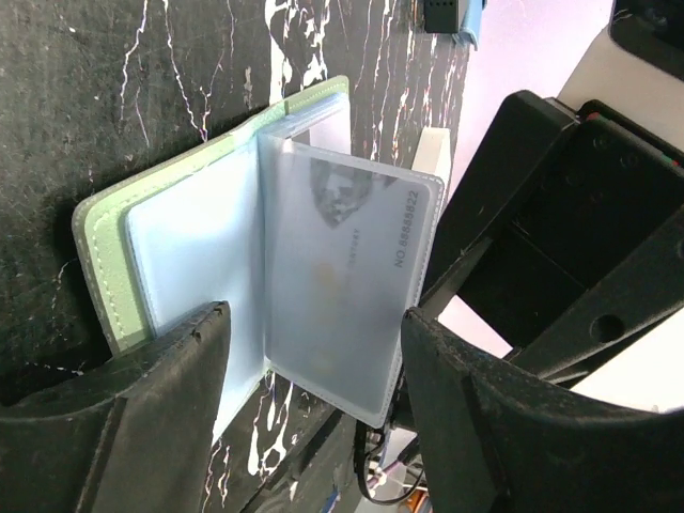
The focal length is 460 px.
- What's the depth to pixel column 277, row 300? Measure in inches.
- 6.7 in
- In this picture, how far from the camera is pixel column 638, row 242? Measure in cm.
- 15.3 cm
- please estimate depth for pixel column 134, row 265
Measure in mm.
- 106 mm
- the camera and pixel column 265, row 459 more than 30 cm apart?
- No
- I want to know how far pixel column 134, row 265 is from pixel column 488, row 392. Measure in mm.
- 81 mm
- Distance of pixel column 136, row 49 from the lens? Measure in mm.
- 106 mm
